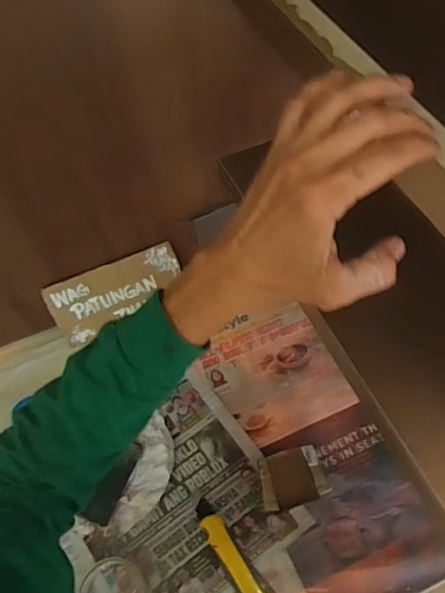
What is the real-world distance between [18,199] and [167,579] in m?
0.565

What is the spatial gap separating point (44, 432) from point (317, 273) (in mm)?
205

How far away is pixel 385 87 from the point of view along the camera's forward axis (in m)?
0.289

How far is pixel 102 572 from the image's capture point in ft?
2.083

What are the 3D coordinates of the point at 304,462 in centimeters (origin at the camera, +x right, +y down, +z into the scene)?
(11.7, 23.7, 67.8)

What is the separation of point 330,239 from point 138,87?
1.582 ft

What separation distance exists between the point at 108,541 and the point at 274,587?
230mm

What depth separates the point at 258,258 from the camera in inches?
11.82

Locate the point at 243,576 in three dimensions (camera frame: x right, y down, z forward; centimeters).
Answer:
(2.7, 36.4, 61.0)

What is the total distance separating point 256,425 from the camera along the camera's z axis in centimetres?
73.6

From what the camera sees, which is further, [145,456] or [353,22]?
[145,456]

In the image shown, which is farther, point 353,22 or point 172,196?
point 172,196

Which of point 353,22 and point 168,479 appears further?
point 168,479

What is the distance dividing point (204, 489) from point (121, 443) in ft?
1.255

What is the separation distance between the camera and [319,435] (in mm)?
722

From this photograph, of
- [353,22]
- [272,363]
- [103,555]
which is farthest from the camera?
[272,363]

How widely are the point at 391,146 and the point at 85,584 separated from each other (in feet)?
2.097

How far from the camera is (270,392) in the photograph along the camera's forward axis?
2.515ft

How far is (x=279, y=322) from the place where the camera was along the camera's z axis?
2.741ft

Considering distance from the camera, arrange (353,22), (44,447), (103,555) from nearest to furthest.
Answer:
1. (44,447)
2. (353,22)
3. (103,555)

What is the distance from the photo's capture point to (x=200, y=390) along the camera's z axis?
772 mm

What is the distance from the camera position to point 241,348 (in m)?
0.810

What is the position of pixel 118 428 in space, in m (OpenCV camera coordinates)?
(-0.070, 0.091, 0.332)
